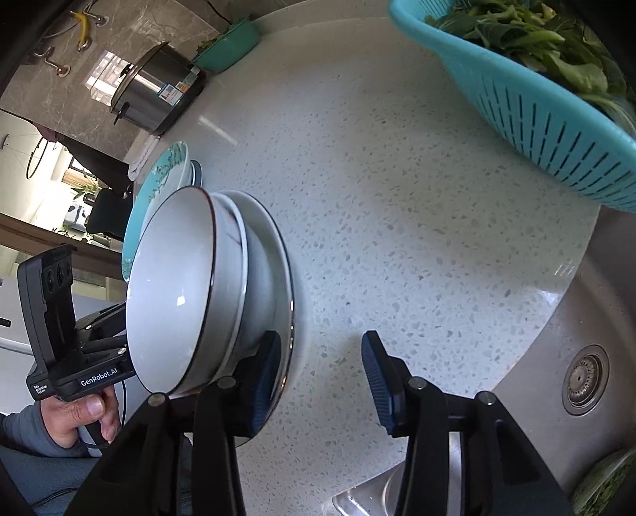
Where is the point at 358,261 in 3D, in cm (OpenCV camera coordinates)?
(2.3, -0.7, 14.2)

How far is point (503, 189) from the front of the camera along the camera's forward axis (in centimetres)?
10.6

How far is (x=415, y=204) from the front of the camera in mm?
132

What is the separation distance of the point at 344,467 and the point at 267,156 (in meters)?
0.256

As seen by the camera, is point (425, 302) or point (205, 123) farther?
point (205, 123)

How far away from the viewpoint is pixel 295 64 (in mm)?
249

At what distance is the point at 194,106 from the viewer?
426mm

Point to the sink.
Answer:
(564, 358)

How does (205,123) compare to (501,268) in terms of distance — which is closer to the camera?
(501,268)

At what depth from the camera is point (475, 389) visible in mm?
94

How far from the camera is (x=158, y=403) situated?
0.061 m

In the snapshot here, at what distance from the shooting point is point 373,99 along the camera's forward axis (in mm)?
166

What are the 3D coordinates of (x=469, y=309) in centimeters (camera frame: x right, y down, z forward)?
(7.6, 1.8, 10.6)

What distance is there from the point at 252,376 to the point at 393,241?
102 millimetres

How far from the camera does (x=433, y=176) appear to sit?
12.9 centimetres

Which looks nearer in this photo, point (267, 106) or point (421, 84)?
point (421, 84)

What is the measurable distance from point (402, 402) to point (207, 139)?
386mm

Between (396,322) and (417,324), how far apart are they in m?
0.012
